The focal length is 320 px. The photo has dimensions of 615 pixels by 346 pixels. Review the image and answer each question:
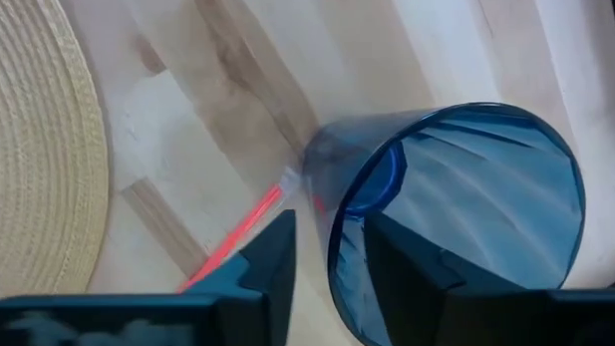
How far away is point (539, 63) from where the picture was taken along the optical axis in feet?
0.709

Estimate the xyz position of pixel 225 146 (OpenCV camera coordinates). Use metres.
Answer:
(-0.048, -0.016, 0.190)

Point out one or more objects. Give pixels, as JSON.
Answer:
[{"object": "cup", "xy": [458, 213]}]

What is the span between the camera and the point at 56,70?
0.161 m

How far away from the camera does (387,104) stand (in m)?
0.203

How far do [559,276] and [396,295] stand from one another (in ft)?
0.245

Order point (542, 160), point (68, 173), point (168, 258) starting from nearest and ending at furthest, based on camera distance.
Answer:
point (542, 160), point (68, 173), point (168, 258)

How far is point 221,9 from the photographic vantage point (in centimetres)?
17.3

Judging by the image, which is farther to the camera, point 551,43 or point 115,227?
point 551,43

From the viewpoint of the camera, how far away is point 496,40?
207 millimetres

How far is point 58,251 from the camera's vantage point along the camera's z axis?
18.4 centimetres

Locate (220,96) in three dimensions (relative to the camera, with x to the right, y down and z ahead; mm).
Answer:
(-49, -44, 183)

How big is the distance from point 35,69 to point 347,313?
0.611ft

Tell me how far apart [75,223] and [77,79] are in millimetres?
80

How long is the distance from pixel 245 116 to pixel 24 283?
16.0cm

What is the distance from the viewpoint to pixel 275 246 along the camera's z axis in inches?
3.05

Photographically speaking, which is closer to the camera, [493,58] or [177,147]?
[177,147]

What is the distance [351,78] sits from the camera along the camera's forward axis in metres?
0.195
